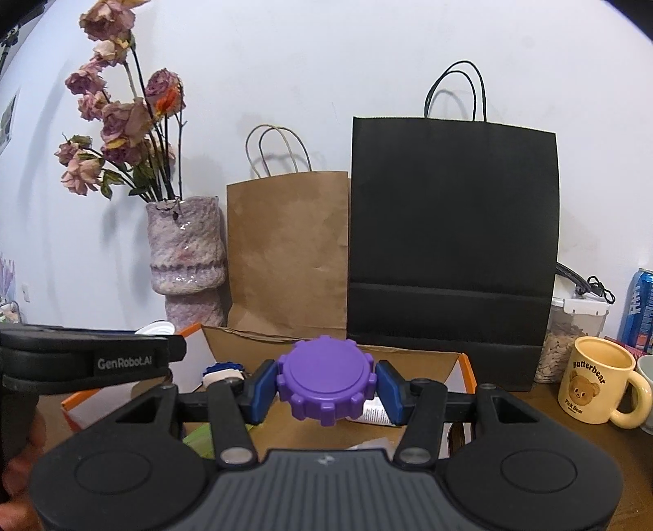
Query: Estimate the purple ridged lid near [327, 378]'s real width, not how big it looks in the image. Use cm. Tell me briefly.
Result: The purple ridged lid near [327, 378] is roughly 4.5 cm across.
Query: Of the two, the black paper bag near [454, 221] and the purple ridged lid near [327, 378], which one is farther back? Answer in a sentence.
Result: Of the black paper bag near [454, 221] and the purple ridged lid near [327, 378], the camera is farther from the black paper bag.
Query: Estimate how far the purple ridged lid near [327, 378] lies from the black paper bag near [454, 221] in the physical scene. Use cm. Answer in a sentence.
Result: The 3D distance between the black paper bag near [454, 221] and the purple ridged lid near [327, 378] comes to 25.4 cm.
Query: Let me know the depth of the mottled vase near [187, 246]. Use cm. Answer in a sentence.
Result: The distance from the camera to the mottled vase near [187, 246] is 41.6 cm.
